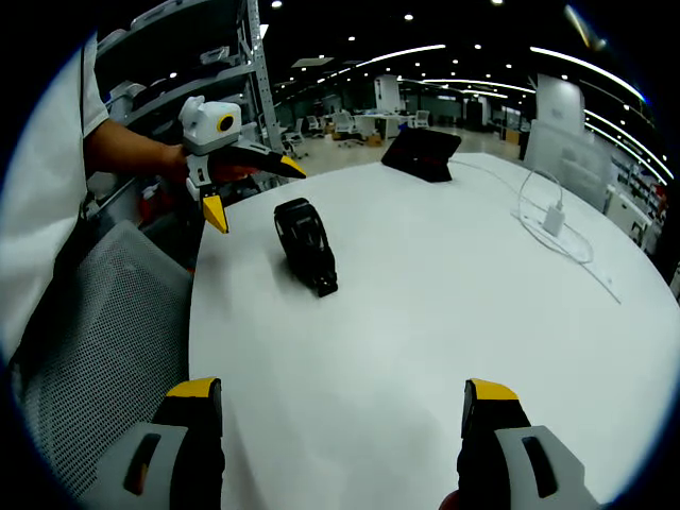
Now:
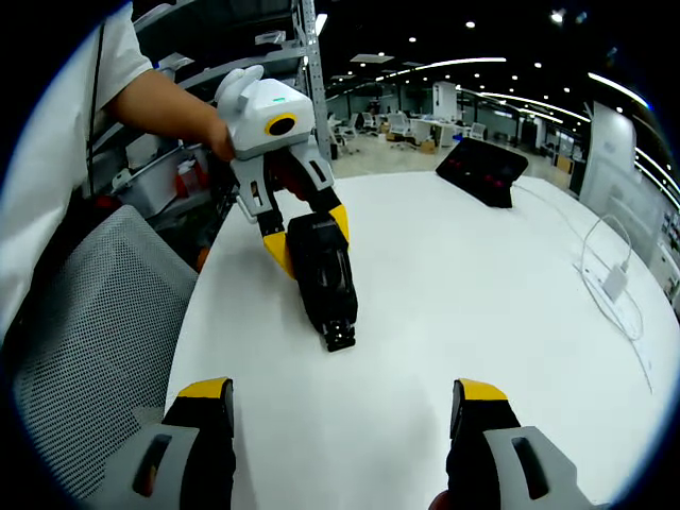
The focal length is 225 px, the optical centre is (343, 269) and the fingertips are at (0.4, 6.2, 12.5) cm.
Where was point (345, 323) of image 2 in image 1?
[327, 274]
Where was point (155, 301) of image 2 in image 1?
[159, 300]
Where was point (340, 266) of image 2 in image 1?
[319, 230]
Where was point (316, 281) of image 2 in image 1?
[303, 241]
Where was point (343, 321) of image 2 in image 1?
[326, 273]
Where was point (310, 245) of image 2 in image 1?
[294, 220]
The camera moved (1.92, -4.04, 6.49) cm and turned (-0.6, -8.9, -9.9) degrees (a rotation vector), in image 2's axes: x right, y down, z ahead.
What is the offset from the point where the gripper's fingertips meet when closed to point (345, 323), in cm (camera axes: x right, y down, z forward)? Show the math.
Same point in image 1: (327, 274)
Lens distortion: small
Without the rotation = (327, 274) rotated by (0.6, 8.9, 9.9) degrees = (361, 272)
Shift in y = 272 - 323 = -51 px
Pixels from centre = 272 - 269 = 3 px
Depth = (focal length * move down - pixels from centre * move ahead) / shift = (225 * (-4.04) - 3 * 6.49) / (-51) = (-909 - 19.47) / (-51) = -928.47 / (-51) = 18.2 cm
Right of the camera = (x - centre x) * depth / focal length = (345 - 343) * 18.2 / 225 = 0.2 cm
Down from the camera = (y - centre y) * depth / focal length = (323 - 269) * 18.2 / 225 = 4.4 cm
Offset = (right, down, depth) - fingertips = (0.2, 4.4, 18.2) - (0.4, 6.2, 12.5) = (-0.2, -1.8, 5.7) cm
Between the fingers? no
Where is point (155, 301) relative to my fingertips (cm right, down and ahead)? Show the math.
Same point in image 1: (159, 300)
Lens distortion: too large to triangulate
Depth ≈ 21.2 cm
Right of the camera ≈ -24.1 cm
Down from the camera ≈ 4.0 cm
Offset = (right, down, depth) - fingertips = (-24.1, 4.0, 21.2) - (0.4, 6.2, 12.5) = (-24.5, -2.2, 8.7) cm
Between the fingers? no
